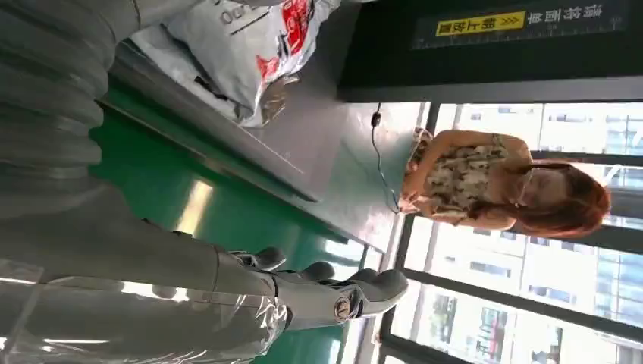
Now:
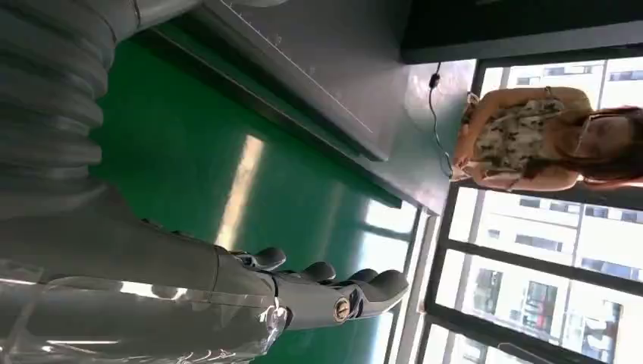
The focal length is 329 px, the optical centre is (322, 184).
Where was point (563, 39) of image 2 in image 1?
[492, 91]
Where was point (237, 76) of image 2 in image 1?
[138, 114]
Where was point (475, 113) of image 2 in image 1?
[426, 150]
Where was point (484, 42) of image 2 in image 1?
[418, 87]
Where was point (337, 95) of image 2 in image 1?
[260, 137]
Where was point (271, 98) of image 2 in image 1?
[183, 139]
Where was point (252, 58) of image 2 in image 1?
[151, 96]
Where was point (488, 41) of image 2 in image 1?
[425, 86]
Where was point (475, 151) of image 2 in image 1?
[425, 186]
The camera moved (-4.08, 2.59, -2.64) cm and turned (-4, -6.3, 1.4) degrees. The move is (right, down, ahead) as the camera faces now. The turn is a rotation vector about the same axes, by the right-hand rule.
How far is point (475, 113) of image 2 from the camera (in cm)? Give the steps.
In image 1: (426, 150)
Lens distortion: small
With the camera's turn undone = (426, 150) rotated by (4, 6.3, -1.4) degrees = (468, 121)
Shift in y = 121 - 113 = 8 px, too small to triangulate
Estimated depth ≈ 111.0 cm
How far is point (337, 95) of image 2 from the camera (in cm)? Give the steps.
In image 1: (260, 137)
Lens distortion: small
With the camera's turn undone = (260, 137) rotated by (4, 6.3, -1.4) degrees = (295, 115)
Shift in x = 295 - 337 = -42 px
Pixels from centre = 295 - 322 = -27 px
Depth = (focal length · move right - pixels from centre · move ahead) / shift = (329 · (-4.08) - (-27) · (-2.64)) / (-42) = (-1342.32 - 71.28) / (-42) = -1413.6 / (-42) = 33.7 cm
